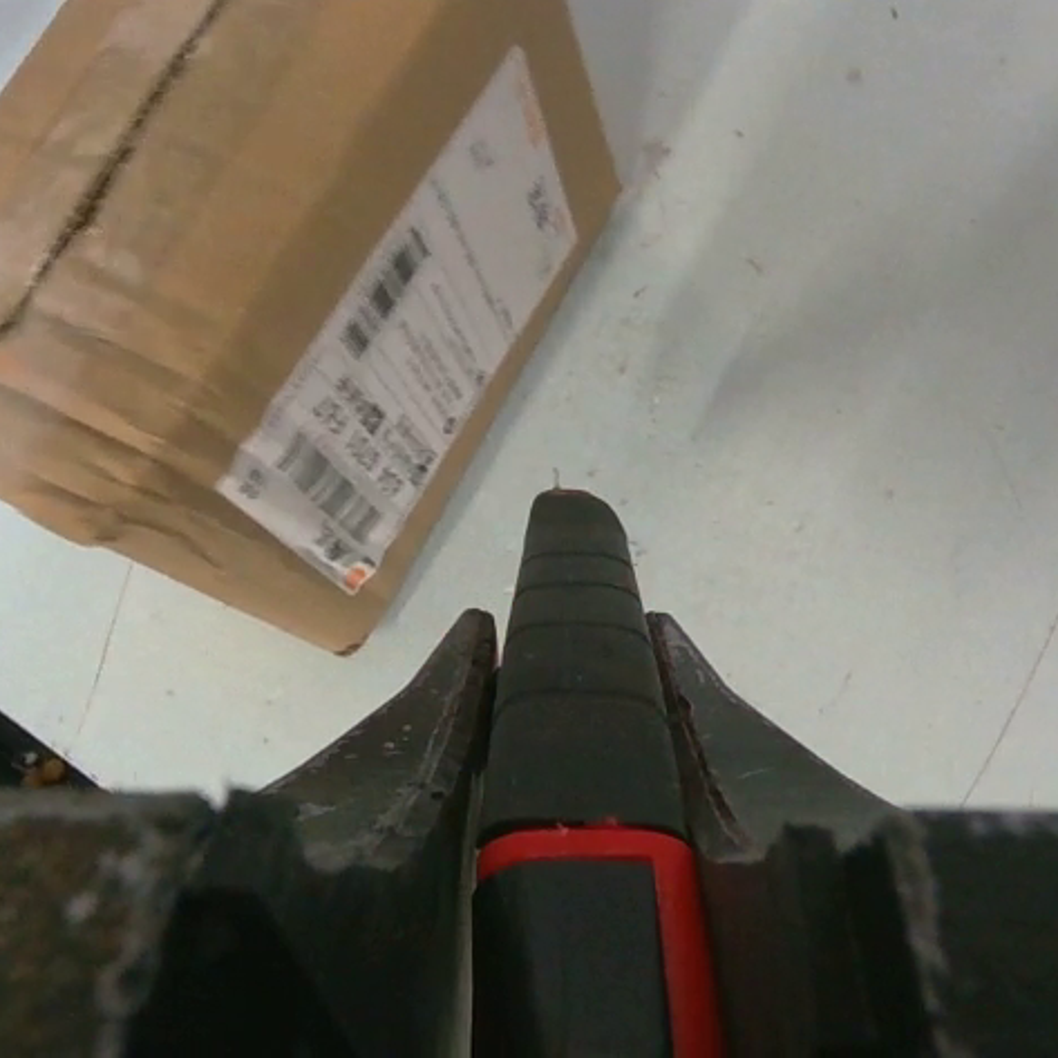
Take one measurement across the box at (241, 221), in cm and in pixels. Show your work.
True span ~ 14.5 cm
Opposite edges: (6, 90), (513, 374)
Apparent span = sqrt((513 - 6)**2 + (374 - 90)**2) = 581 px
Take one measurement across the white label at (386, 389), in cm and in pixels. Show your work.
True span ~ 12.8 cm
Opposite edges: (285, 541), (549, 148)
Apparent span = sqrt((549 - 285)**2 + (541 - 148)**2) = 473 px
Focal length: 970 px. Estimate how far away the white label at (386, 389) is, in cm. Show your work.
Distance from the camera = focal length * true span / apparent span = 970 * 12.8 / 473 = 26.2 cm
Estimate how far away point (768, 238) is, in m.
0.308
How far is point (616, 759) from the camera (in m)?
0.092
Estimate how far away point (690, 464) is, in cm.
29.1
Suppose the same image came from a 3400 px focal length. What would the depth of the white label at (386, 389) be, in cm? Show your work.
Distance from the camera = focal length * true span / apparent span = 3400 * 12.8 / 473 = 92.0 cm
